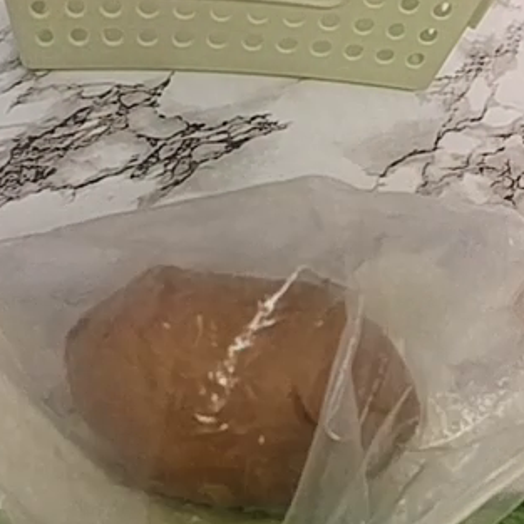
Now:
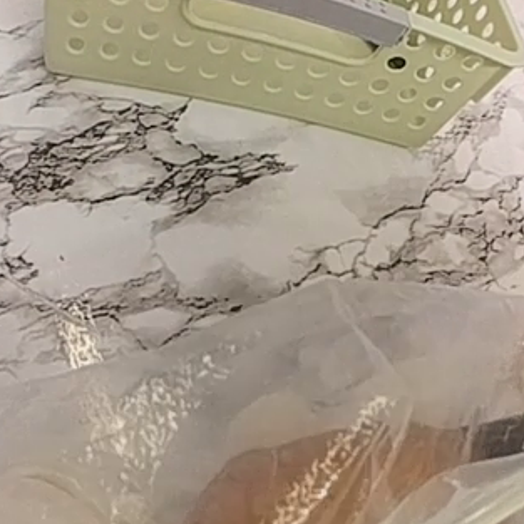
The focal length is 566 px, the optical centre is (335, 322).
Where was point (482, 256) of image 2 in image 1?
[508, 195]
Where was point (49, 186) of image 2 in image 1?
[32, 178]
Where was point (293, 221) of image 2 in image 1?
[290, 179]
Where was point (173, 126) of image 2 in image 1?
[155, 101]
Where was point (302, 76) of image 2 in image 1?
[279, 28]
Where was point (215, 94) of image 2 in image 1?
[196, 63]
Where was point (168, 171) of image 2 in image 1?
[152, 146]
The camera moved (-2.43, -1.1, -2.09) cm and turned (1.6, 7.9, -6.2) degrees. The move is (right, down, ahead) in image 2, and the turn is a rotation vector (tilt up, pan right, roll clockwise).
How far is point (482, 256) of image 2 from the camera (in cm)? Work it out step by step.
Same point in image 1: (508, 195)
Lens distortion: too large to triangulate
Depth by eye: about 27.9 cm
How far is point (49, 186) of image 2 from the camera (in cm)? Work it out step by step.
Same point in image 1: (32, 178)
Lens distortion: too large to triangulate
Depth by eye: about 19.8 cm
